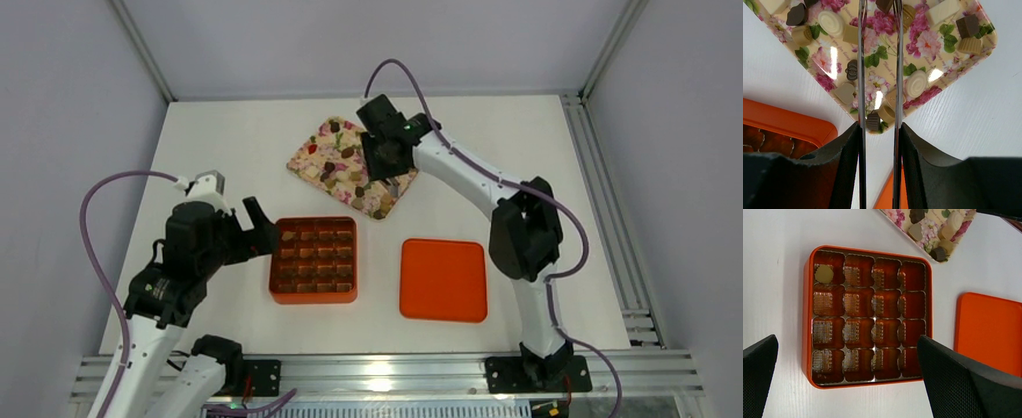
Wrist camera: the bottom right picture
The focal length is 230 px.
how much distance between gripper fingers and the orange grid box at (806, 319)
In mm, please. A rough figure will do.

Approximately 148 millimeters.

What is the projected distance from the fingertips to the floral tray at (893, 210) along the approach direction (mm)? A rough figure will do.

That'd be 298 millimeters.

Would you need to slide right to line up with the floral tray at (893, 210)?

Yep

